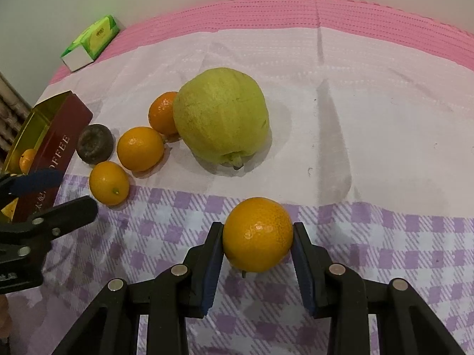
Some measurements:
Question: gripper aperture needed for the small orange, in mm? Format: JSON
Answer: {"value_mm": 35}

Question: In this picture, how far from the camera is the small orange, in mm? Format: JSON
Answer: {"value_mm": 98}

